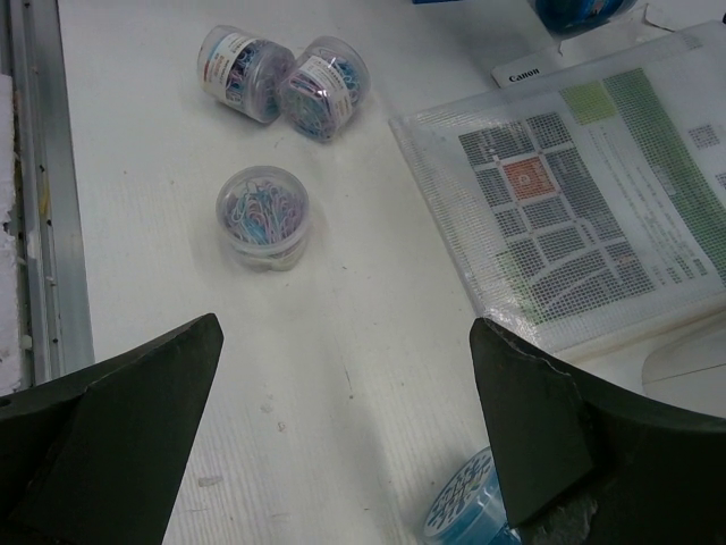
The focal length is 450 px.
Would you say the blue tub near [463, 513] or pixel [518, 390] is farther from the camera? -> the blue tub near [463, 513]
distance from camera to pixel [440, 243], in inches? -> 13.2 inches
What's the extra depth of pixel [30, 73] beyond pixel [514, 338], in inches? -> 10.2 inches
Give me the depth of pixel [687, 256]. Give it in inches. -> 13.0 inches
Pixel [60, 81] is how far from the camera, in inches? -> 14.9 inches
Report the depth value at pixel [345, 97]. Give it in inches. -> 13.1 inches
